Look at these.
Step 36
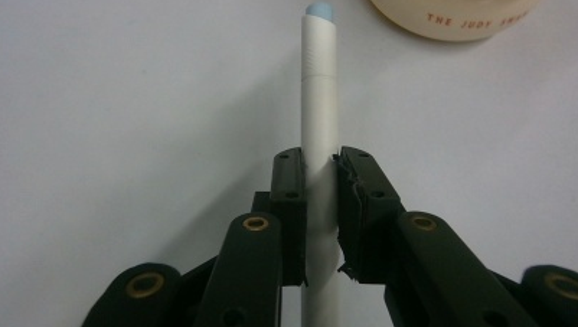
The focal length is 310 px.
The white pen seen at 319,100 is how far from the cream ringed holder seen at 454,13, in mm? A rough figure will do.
108
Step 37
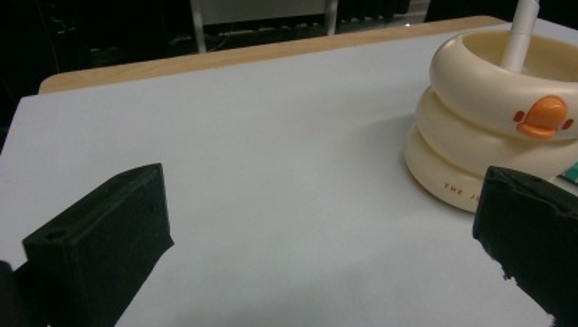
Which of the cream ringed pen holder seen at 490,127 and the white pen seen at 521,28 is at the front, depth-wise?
cream ringed pen holder
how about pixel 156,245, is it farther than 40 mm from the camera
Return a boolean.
true
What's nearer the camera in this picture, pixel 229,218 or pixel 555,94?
pixel 555,94
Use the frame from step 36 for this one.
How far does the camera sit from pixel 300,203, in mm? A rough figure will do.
75
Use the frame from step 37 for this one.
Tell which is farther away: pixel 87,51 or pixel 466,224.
pixel 87,51
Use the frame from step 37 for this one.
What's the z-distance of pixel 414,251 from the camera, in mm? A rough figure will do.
195
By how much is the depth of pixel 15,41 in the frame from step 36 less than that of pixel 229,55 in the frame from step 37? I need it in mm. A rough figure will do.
287
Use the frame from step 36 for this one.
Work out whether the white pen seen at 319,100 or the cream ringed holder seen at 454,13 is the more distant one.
cream ringed holder
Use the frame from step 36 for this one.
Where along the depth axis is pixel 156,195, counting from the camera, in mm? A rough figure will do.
145
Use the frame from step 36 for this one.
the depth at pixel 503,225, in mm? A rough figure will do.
143
